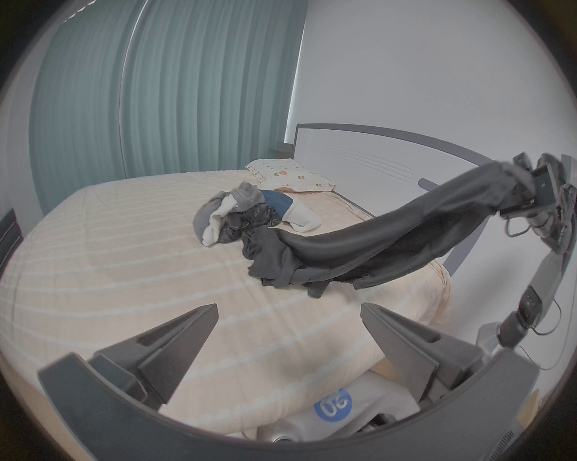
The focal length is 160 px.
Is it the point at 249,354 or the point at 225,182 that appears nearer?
the point at 249,354

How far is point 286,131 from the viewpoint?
5.058ft

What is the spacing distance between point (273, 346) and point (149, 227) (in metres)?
0.555

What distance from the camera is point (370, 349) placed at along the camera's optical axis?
9.49 inches

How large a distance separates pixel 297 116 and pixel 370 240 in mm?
1550

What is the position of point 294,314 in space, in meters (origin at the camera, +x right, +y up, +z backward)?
(0.013, -0.172, -0.295)

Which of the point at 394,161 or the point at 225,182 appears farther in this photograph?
the point at 225,182

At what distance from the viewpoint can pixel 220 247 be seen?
43.3 cm

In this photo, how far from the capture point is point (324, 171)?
103.3 centimetres

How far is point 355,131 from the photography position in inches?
29.37

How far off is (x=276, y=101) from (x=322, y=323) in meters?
1.889

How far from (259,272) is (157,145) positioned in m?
1.675

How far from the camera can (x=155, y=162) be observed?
3.862 feet

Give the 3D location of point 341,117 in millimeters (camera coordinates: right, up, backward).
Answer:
(341, 722, -832)

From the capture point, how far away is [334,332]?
0.877 ft

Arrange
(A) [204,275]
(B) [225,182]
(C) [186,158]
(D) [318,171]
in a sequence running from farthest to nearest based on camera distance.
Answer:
(C) [186,158], (D) [318,171], (B) [225,182], (A) [204,275]

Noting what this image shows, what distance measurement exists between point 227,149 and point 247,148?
0.702ft

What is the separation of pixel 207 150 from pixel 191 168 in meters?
0.248

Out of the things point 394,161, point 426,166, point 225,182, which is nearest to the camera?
point 426,166

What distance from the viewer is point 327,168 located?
1006 mm

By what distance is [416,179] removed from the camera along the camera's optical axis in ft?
1.666

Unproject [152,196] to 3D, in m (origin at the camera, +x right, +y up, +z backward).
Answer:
(-0.719, 0.180, -0.654)

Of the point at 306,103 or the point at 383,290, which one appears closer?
the point at 383,290
